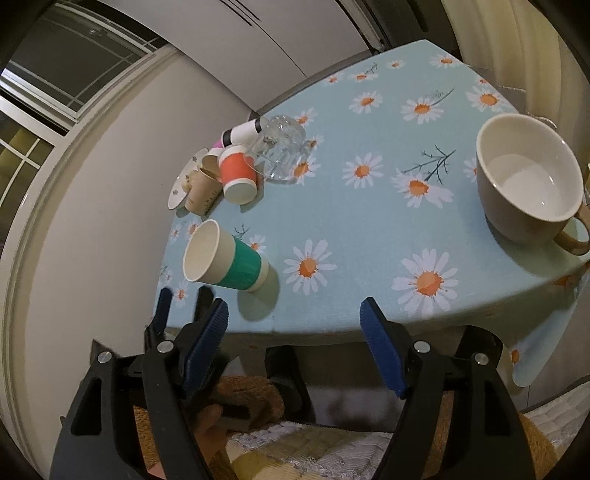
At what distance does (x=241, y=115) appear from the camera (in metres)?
1.480

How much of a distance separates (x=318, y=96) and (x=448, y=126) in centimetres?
28.7

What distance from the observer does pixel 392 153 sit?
23.9 centimetres

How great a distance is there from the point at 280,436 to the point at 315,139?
22.45 inches

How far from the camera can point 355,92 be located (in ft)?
1.066

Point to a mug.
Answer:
(527,181)

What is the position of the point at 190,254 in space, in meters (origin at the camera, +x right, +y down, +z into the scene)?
(-0.128, 0.012, 0.263)

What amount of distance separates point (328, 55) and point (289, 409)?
1.839m

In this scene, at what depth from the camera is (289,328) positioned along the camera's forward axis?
0.787ft

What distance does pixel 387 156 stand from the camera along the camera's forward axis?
24.1 centimetres

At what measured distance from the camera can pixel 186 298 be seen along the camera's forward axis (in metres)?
0.403

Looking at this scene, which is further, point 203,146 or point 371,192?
point 203,146

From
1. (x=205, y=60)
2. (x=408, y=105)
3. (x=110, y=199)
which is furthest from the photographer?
(x=205, y=60)

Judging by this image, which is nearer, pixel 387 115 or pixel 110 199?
pixel 387 115

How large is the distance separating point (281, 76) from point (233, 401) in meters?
1.743

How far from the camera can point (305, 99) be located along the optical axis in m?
0.415

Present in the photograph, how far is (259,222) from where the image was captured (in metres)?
0.345

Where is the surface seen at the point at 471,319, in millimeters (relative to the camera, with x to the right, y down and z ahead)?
(156, 64, 143)
